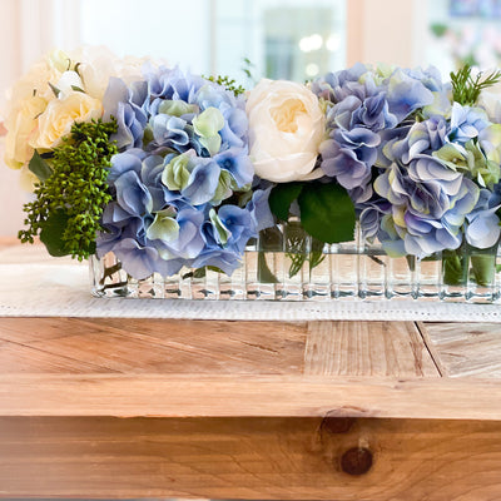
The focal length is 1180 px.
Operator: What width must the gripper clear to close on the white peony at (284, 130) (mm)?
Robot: About 59 millimetres.
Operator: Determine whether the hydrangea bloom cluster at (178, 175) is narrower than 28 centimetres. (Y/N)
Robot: Y.
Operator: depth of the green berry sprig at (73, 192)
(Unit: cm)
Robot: About 91.1 centimetres.
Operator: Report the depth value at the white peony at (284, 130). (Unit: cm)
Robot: About 93.2 centimetres.
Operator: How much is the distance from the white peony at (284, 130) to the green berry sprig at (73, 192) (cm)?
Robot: About 17.1 centimetres.
